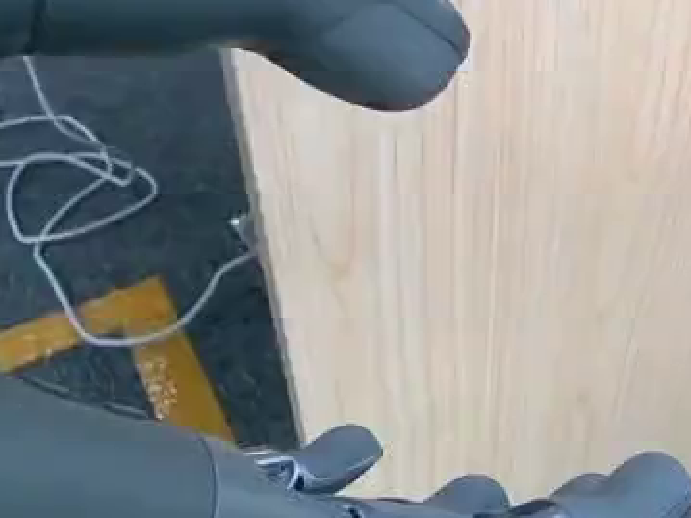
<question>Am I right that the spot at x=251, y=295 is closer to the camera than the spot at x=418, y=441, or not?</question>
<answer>no</answer>
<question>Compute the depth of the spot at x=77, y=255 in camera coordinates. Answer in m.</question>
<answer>1.196 metres</answer>
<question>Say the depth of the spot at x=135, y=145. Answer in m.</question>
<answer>1.372 metres</answer>
